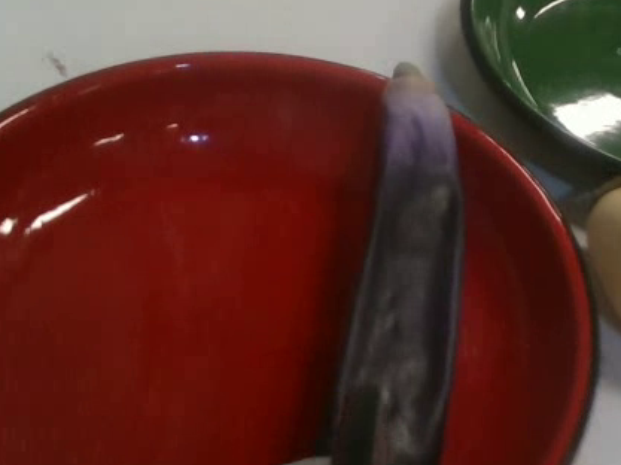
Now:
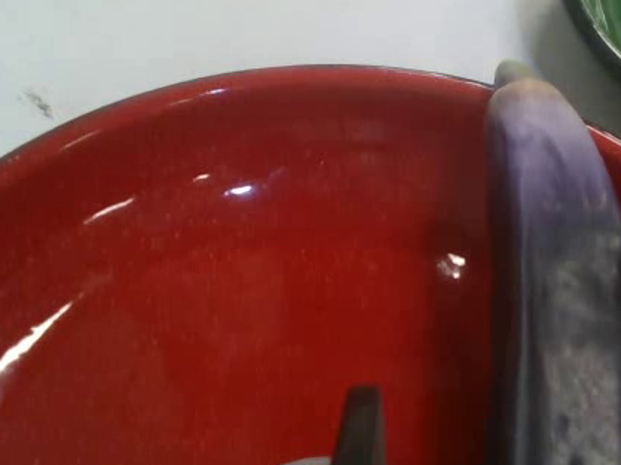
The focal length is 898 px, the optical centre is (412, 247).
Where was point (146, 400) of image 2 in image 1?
[116, 277]
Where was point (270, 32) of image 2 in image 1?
[239, 26]
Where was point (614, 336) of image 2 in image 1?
[433, 249]
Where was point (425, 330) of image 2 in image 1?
[323, 250]
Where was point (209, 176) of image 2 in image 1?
[177, 126]
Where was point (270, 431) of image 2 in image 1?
[202, 305]
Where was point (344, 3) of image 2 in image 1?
[300, 10]
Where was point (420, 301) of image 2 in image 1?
[323, 231]
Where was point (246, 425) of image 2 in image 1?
[186, 300]
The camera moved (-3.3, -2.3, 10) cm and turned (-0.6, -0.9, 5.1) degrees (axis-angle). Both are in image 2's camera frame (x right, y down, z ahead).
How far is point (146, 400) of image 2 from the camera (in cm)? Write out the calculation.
Same point in image 1: (116, 277)
Lens distortion: small
Corrected for the turn = (116, 277) rotated by (0.6, 0.9, -5.1) degrees = (135, 293)
Shift in y = 293 - 400 = -107 px
Pixels from centre = 293 - 247 = 46 px
Depth = (focal length · move down - pixels from centre · move ahead) / shift = (898 · (-2.3) - 46 · 10) / (-107) = (-2065.4 - 460) / (-107) = -2525.4 / (-107) = 23.6 cm
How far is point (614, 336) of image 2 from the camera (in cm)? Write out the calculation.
Same point in image 1: (433, 249)
Lens distortion: small
Corrected for the turn = (433, 249) rotated by (0.6, 0.9, -5.1) degrees = (447, 237)
Shift in x = 447 - 614 = -167 px
Pixels from centre = 447 - 412 = 35 px
Depth = (focal length · move right - pixels from centre · move ahead) / shift = (898 · (-3.3) - 35 · 10) / (-167) = (-2963.4 - 350) / (-167) = -3313.4 / (-167) = 19.8 cm
